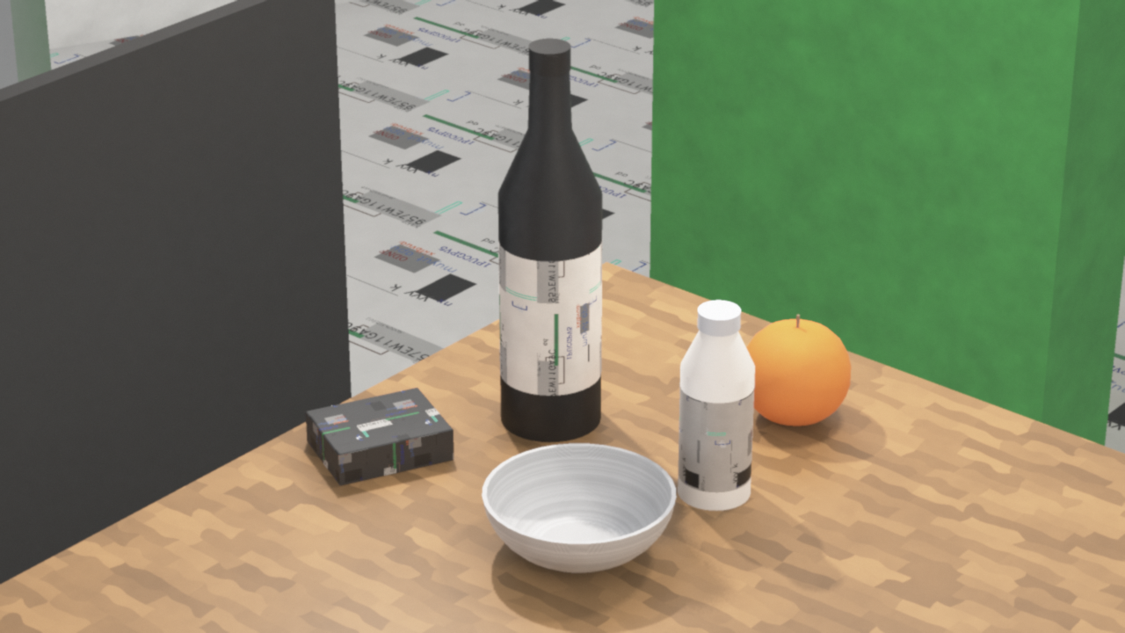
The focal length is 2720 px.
The estimated depth of the box at pixel [379, 436] from the camera is 2.0 meters.
The depth of the bowl at pixel [578, 505] is 1.9 meters.
From the lens, point [708, 496] is about 1.9 meters away.
The distance from the camera to the bottle at pixel [550, 266] is 2.0 meters.
The vector from the box at pixel [379, 436] to the bottle at pixel [550, 266] has a length of 0.2 meters.
